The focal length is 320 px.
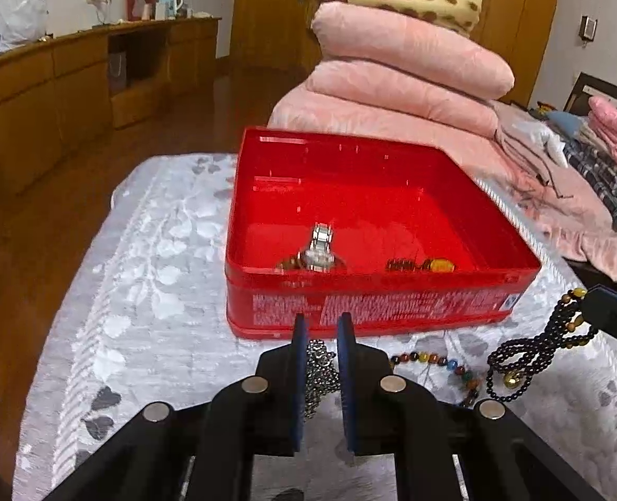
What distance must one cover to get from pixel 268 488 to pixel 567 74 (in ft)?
11.282

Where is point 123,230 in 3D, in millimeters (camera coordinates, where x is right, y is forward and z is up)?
(-182, 279, 18)

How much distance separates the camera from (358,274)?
0.183 meters

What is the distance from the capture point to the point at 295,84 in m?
2.784

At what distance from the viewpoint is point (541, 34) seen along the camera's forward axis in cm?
212.0

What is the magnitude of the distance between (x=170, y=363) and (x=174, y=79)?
2.291m

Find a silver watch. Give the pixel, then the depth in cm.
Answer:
(320, 247), 27.0 cm

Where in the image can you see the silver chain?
[320,373]

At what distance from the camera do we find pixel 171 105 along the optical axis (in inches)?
76.91

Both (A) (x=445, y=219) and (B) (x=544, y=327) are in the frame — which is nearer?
(B) (x=544, y=327)

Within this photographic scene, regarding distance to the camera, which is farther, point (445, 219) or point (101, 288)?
point (445, 219)

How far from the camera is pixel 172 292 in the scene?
0.772ft

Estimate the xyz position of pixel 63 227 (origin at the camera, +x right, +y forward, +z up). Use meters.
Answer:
(-0.913, 0.946, 0.076)

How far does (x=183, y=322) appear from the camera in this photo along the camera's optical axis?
0.217 m

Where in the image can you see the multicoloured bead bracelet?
(438, 365)

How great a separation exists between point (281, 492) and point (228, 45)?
4.205m

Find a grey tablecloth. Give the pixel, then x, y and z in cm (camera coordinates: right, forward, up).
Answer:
(154, 281), at (-12.5, 24.1, -2.6)

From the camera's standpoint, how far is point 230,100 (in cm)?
215.5

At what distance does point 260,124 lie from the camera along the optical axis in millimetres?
1833

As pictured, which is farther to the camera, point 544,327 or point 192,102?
point 192,102

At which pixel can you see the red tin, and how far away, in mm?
(375,302), 202 mm

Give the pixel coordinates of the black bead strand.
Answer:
(530,349)

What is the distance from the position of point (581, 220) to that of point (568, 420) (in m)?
0.891
